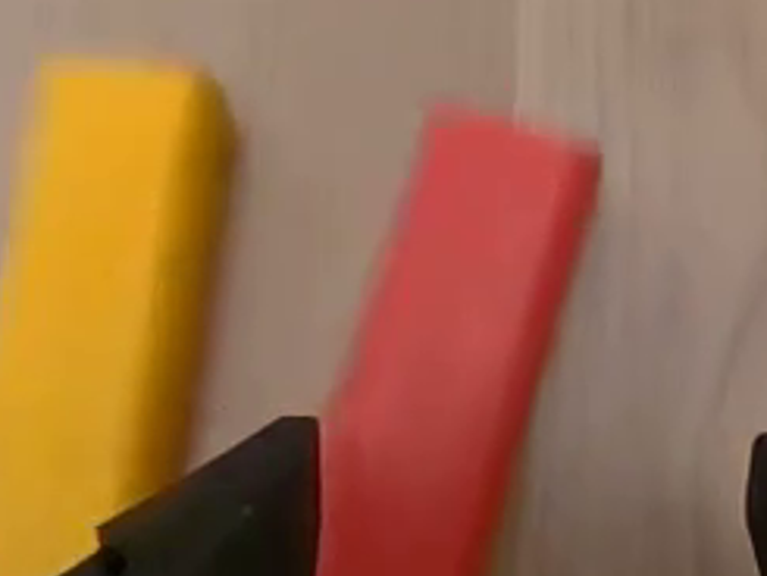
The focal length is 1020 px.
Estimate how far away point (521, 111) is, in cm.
15.0
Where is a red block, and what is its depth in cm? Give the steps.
Position in the image: (446, 405)
Endpoints: (339, 387), (522, 439)
Size in the image = √((522 - 339)² + (439 - 387)²) = 190 px
Physical size ≈ 2.4 cm
Distance from the camera = focal length · physical size / size in the image = 1020 · 2.4 / 190 = 12.9 cm
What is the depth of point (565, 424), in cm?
14.0
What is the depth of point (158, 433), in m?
0.131
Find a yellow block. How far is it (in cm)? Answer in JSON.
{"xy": [86, 367], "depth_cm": 12.6}
